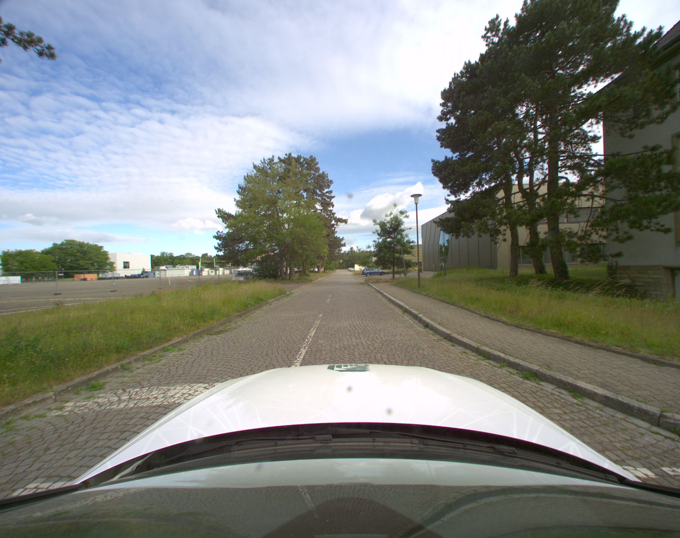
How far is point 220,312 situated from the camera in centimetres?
861

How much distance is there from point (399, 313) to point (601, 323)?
16.8 feet

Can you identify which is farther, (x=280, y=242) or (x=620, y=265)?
(x=280, y=242)

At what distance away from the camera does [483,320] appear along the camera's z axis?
6669mm

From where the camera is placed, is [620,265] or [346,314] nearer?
[346,314]

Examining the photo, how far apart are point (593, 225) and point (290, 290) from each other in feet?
59.2

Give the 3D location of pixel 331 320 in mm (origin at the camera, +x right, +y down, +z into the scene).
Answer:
(-373, 1541, 7449)

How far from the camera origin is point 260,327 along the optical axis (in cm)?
701

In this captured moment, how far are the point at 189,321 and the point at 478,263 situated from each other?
110 feet

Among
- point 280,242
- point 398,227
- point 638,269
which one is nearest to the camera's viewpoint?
point 638,269

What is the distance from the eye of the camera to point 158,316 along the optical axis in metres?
7.90

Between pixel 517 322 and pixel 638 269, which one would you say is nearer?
pixel 517 322

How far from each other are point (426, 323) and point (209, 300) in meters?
7.51

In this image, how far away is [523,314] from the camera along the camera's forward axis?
6369mm

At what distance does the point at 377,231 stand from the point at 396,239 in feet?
9.95

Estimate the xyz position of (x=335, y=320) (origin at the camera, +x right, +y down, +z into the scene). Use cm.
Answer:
(-26, 154, 750)

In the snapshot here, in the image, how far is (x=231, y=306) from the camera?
972 centimetres

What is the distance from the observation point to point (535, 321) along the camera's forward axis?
573cm

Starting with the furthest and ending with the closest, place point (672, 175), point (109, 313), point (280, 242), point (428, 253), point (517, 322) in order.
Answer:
point (428, 253) → point (280, 242) → point (672, 175) → point (109, 313) → point (517, 322)

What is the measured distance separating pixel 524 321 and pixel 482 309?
1527 mm

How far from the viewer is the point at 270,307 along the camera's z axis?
1152 centimetres

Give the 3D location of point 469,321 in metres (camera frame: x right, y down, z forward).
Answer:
(3.24, 1.37, 6.60)

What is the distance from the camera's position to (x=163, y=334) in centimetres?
562
